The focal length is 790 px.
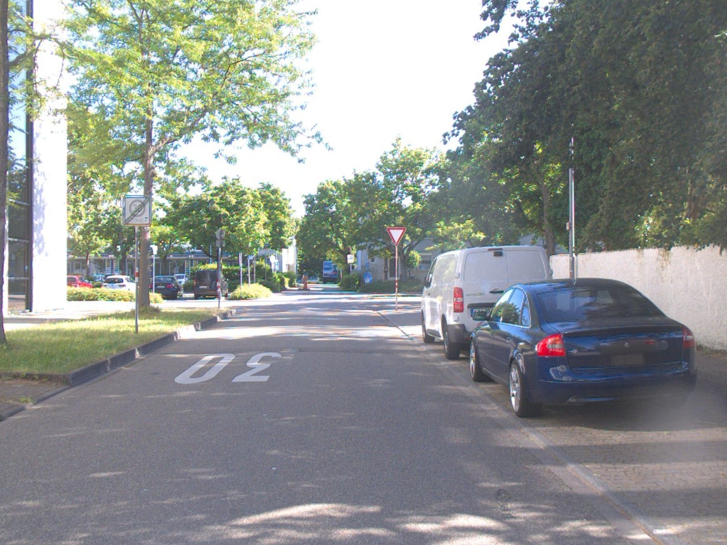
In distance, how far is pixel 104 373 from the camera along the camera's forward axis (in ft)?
40.8

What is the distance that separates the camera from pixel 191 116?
85.3ft

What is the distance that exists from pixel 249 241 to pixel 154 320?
2858 centimetres

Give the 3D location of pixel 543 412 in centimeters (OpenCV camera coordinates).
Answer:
(191, 142, 840)

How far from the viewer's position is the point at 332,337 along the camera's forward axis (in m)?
18.4

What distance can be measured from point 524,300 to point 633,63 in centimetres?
279

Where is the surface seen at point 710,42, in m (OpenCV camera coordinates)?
(2.80, -1.77, 6.38)

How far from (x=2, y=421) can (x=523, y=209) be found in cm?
3538

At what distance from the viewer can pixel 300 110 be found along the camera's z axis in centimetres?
2661

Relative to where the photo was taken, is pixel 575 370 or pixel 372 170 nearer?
pixel 575 370

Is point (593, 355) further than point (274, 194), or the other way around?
point (274, 194)

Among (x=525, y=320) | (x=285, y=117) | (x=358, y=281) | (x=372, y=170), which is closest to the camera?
(x=525, y=320)

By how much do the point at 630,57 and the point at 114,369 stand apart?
9.31m

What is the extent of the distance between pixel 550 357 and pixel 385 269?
203 ft

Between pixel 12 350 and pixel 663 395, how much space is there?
9909mm

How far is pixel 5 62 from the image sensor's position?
13149 millimetres

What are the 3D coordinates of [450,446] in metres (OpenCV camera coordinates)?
(0.79, 1.51, 7.19)

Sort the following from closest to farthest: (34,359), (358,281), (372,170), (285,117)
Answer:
(34,359)
(285,117)
(372,170)
(358,281)

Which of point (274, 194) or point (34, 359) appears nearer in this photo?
point (34, 359)

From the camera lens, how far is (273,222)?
58689 millimetres

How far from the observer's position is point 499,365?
975 cm

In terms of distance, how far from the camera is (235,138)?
29371 mm

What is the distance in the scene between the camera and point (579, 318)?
318 inches
